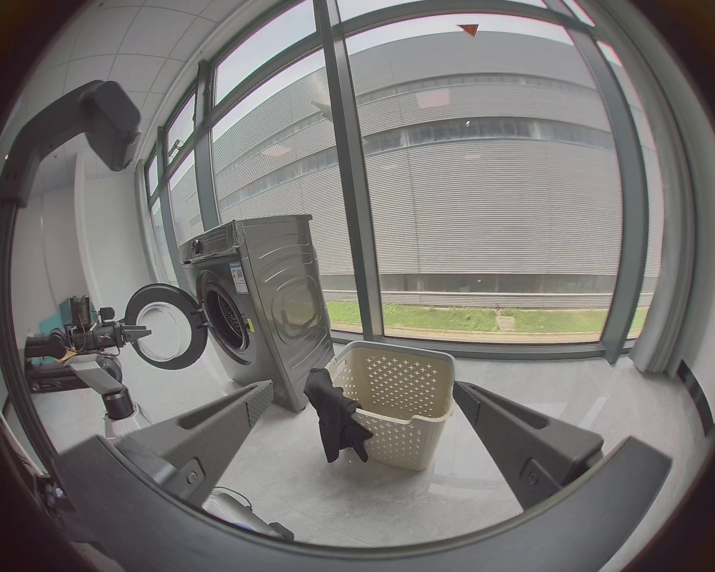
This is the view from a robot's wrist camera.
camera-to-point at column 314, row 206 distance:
1.108 m
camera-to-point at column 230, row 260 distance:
0.564 m
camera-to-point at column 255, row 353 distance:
0.706 m
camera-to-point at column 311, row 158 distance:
1.014 m
